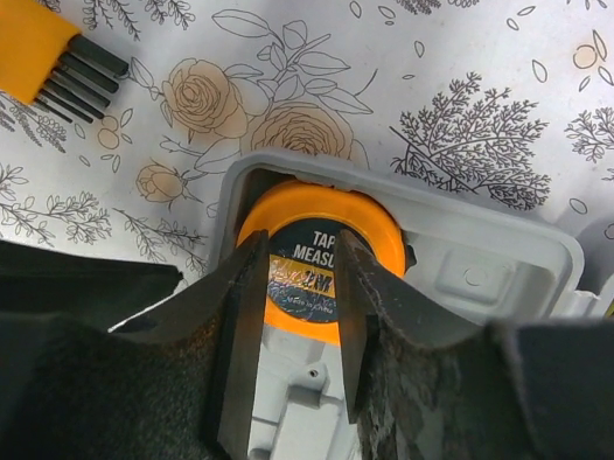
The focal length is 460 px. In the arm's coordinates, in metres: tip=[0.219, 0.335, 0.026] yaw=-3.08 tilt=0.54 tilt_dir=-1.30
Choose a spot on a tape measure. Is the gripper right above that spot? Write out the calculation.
Tape measure: at (302, 215)
Where the gripper would land: (301, 240)
Gap right in the picture ≈ 0.001 m
Gap up in the picture ≈ 0.009 m
Picture right, in the arm's axes = (cos(yaw), sin(yaw)) = (cos(-3.08), sin(-3.08)) = (-0.998, -0.062)
Picture up, in the arm's axes = (-sin(yaw), cos(yaw)) = (0.062, -0.998)
Move = gap right * picture right + gap up * picture up = 0.001 * (-0.998, -0.062) + 0.009 * (0.062, -0.998) = (0.000, -0.009) m
Goal = tip + move = (0.219, 0.335) + (0.000, -0.009) = (0.219, 0.326) m
Length of the move = sqrt(0.000^2 + (-0.009)^2) = 0.009 m
Lined up (within 0.02 m)? 0.009 < 0.02, so yes
